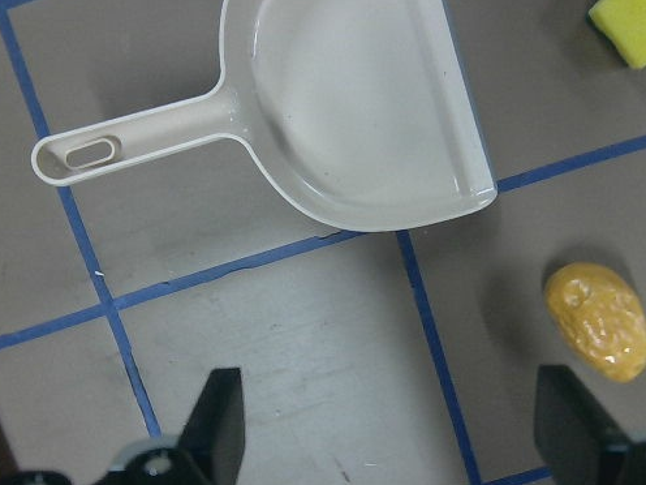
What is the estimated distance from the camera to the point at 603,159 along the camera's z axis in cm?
46.6

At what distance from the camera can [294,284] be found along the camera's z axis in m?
0.474

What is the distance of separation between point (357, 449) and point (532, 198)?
0.241 metres

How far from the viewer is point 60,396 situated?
0.482 meters

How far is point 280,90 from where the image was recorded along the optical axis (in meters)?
0.451

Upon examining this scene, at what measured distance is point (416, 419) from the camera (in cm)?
47.4

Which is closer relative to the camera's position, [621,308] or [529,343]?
[621,308]

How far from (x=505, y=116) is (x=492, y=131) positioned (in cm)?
1.5

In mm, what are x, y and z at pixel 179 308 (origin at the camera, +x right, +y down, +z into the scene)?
(-113, 52, 477)

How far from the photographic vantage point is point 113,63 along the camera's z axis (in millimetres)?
474

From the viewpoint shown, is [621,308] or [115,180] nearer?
[621,308]

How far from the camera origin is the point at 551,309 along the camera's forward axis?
0.447 metres

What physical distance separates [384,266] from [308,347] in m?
0.088

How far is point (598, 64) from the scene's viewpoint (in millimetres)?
467

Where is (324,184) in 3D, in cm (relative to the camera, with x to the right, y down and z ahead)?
(0.2, -4.4, 45.5)

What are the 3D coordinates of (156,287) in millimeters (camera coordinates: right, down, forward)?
(-131, 36, 478)

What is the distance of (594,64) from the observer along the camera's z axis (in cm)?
46.7

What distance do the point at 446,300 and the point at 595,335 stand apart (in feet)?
0.364

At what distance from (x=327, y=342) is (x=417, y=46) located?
23.5cm

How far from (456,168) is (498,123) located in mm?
51

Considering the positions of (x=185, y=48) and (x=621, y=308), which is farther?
(x=185, y=48)
